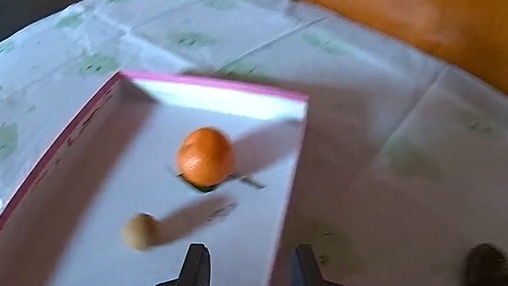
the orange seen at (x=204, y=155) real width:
4.3 centimetres
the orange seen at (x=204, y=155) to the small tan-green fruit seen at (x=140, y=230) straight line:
6.6 centimetres
